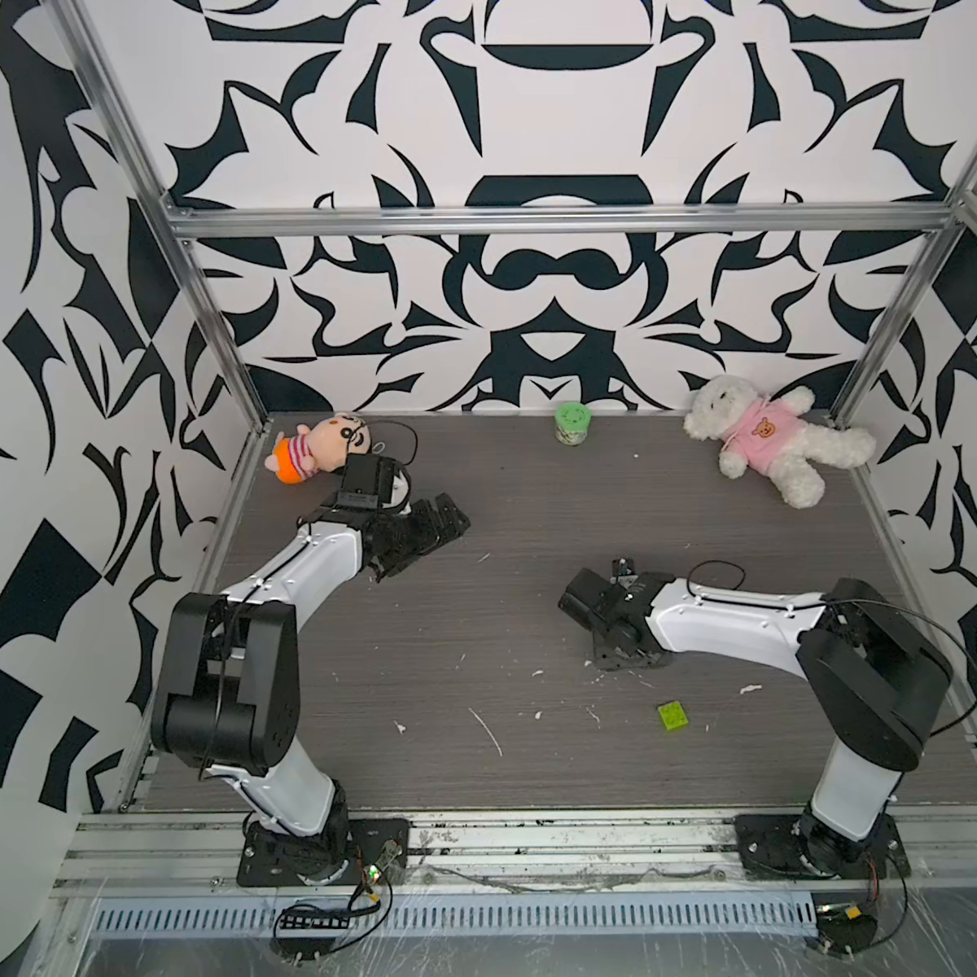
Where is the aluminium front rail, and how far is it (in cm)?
(975, 854), 76.7 cm
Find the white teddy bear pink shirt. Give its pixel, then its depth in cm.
(768, 436), 108.7 cm
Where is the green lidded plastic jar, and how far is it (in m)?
(572, 418), 1.155 m
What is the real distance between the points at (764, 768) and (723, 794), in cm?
6.7
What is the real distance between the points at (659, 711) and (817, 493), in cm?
44.7
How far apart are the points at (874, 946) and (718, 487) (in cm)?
66.3
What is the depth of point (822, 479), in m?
1.020
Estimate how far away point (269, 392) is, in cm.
121.2
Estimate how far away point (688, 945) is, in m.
0.700
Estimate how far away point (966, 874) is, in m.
0.740
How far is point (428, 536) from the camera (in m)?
0.832
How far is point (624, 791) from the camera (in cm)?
81.0
